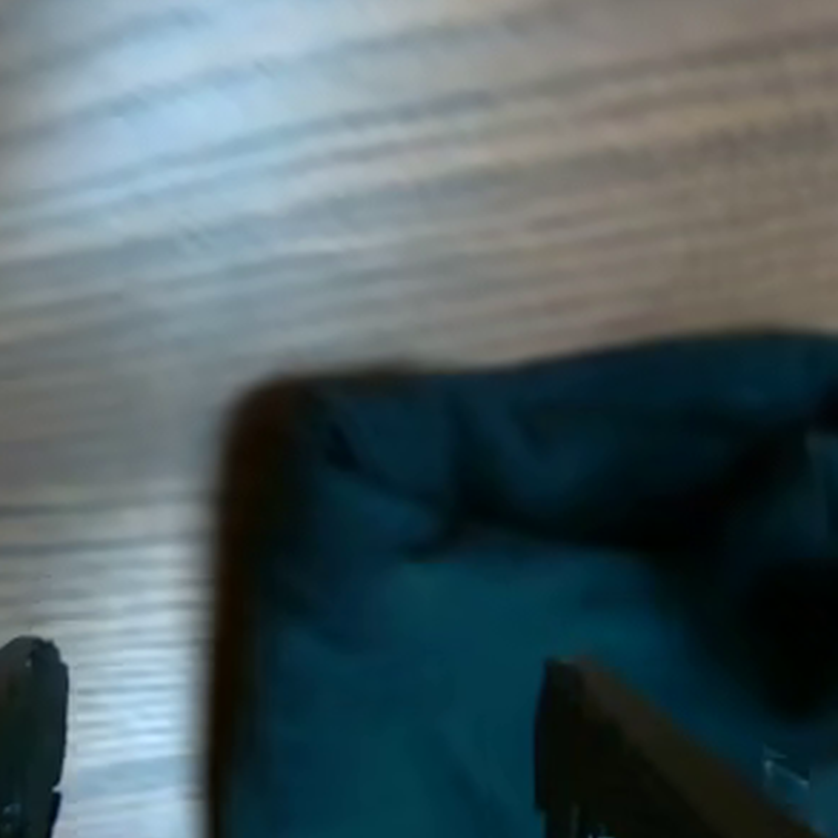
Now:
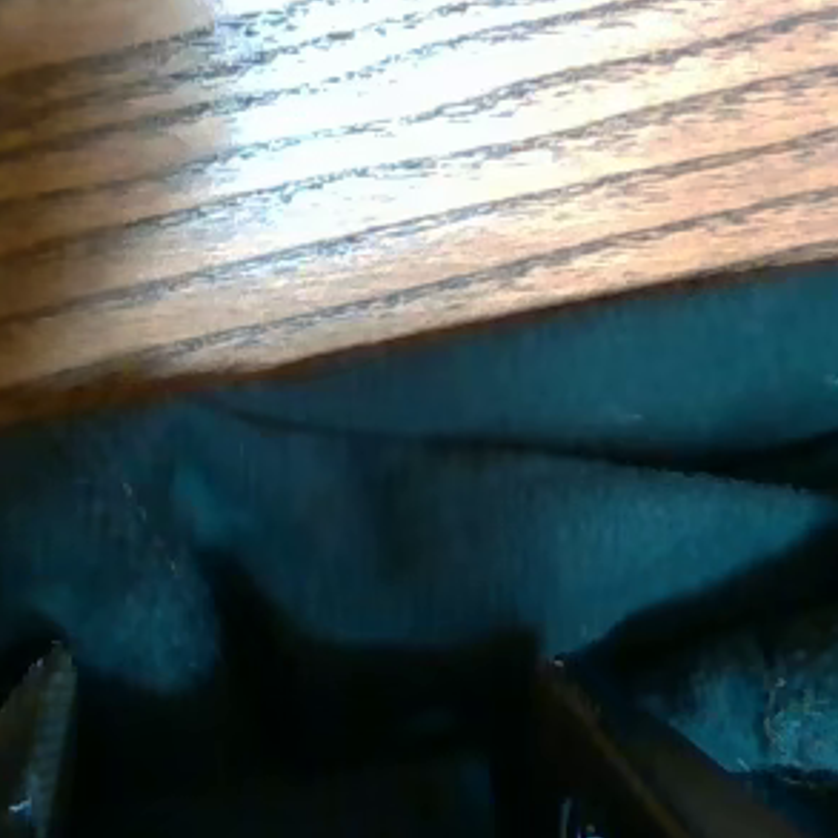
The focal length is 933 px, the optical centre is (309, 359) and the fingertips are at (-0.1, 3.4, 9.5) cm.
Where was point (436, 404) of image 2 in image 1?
[549, 389]
